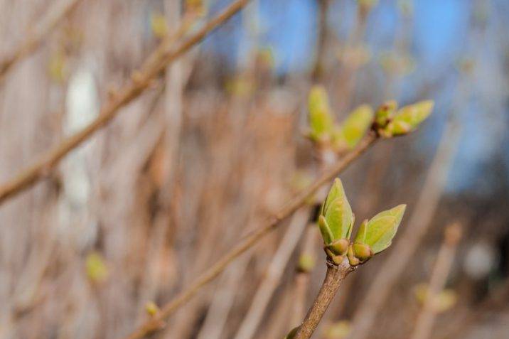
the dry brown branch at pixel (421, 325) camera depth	38.0 cm.
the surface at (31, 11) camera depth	44.9 cm.
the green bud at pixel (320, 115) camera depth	28.0 cm.
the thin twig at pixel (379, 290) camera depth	42.5 cm.
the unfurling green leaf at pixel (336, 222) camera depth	20.6 cm.
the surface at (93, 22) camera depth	45.9 cm.
